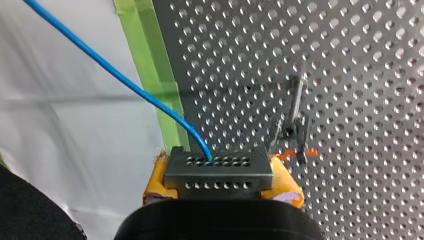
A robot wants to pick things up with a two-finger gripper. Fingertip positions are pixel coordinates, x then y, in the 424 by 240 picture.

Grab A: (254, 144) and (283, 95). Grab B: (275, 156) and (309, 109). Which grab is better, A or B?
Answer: B

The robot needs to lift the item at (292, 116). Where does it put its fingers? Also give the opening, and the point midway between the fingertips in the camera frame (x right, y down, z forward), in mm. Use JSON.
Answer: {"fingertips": [[249, 140], [336, 136]], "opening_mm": 67, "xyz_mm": [61, 8, 238]}

